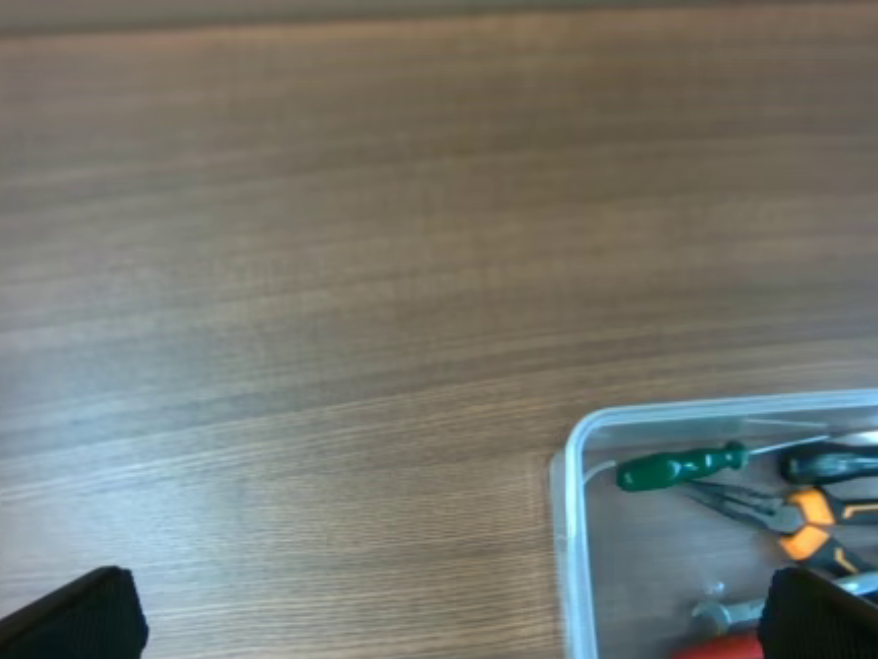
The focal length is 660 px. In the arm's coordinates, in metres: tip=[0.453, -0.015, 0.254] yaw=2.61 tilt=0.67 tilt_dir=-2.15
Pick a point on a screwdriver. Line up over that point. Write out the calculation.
Screwdriver: pixel (828, 463)
Spot straight below the gripper: (436, 536)
Offset right in the picture ≈ 0.208 m
Offset up in the picture ≈ 0.040 m
Picture right, in the arm's axes = (cos(yaw), sin(yaw)) = (cos(2.61), sin(2.61)) = (-0.862, 0.507)
Picture up, in the arm's axes = (-sin(yaw), cos(yaw)) = (-0.507, -0.862)
Move = offset right × picture right + offset up × picture up = 0.208 × (-0.862, 0.507) + 0.040 × (-0.507, -0.862) = (-0.200, 0.071) m
Goal = tip + move = (0.453, -0.015) + (-0.200, 0.071) = (0.253, 0.056) m
Length of the move = √((-0.200)² + 0.071²) = 0.212 m
Lined up to begin with (within 0.02 m)? 0.212 ≥ 0.02, so no
